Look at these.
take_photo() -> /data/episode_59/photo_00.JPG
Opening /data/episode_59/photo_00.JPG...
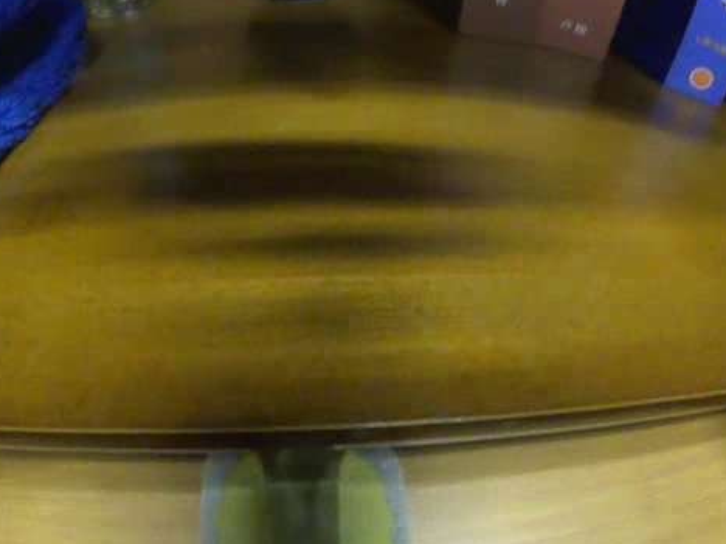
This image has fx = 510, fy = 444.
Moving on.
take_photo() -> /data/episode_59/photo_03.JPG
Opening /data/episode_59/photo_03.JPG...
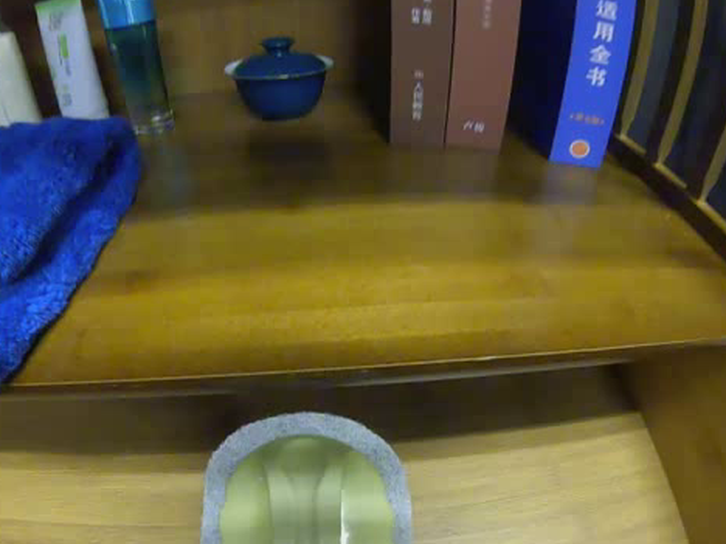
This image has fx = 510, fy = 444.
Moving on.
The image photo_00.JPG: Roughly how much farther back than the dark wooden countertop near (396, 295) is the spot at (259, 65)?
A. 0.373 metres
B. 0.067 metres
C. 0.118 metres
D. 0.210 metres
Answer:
B
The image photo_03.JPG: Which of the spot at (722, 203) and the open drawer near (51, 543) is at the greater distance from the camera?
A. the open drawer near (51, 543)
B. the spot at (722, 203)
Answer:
B
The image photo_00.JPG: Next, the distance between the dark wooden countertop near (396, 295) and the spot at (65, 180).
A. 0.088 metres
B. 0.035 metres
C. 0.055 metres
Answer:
A
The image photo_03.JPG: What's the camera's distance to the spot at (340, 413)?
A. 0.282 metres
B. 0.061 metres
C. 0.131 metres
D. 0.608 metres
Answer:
A
